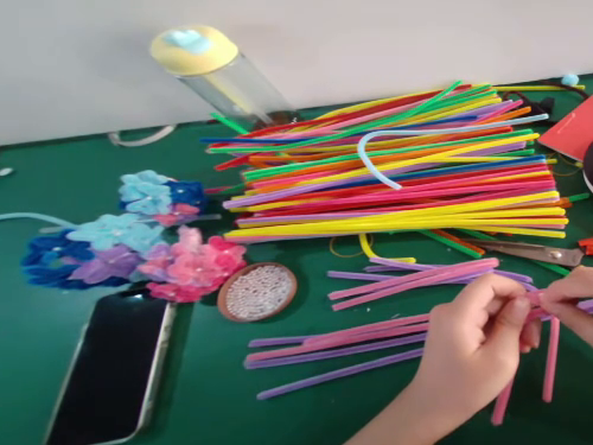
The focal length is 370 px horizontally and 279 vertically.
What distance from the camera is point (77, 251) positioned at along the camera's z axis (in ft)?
1.460

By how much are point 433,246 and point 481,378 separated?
17.4 centimetres

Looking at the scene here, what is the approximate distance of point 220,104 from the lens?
20.13 inches

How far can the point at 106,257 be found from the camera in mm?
456

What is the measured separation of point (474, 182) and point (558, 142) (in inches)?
4.42

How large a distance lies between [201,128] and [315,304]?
0.404 metres

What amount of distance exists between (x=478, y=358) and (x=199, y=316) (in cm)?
29.8

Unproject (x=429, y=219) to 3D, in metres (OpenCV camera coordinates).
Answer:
(0.109, -0.002, 0.323)

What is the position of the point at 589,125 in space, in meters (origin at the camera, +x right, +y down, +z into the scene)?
(0.288, -0.136, 0.303)

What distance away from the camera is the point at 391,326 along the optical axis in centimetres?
31.1

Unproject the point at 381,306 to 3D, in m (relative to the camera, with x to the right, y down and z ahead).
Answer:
(0.070, 0.099, 0.341)

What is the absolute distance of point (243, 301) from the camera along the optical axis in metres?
0.415

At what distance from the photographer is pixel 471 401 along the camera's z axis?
0.642 feet

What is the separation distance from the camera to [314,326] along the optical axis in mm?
370

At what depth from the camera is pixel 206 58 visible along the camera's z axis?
39.9 centimetres

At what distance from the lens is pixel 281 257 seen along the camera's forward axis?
42.4 centimetres

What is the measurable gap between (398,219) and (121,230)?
0.257 metres
